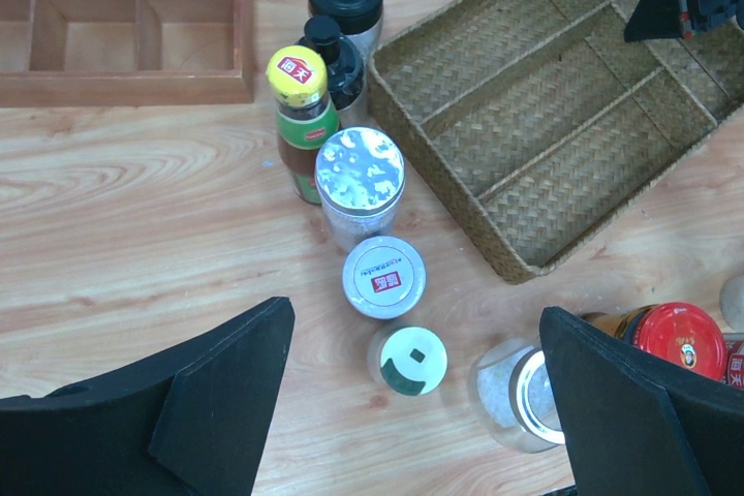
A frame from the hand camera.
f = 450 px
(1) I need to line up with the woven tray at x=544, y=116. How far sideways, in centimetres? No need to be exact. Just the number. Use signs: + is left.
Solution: -13
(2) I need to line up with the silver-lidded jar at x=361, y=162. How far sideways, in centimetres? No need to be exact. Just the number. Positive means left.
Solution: +4
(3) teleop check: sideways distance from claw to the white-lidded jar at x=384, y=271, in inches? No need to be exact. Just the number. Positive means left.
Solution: +1
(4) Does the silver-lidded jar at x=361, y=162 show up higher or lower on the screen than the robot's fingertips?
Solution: higher
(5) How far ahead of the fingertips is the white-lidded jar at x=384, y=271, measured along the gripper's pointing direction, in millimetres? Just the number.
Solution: 117
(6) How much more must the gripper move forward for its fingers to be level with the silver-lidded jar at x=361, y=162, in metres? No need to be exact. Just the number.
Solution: 0.14
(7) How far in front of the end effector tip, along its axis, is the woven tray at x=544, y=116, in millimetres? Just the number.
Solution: 336
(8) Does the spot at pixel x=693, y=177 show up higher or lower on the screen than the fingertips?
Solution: higher
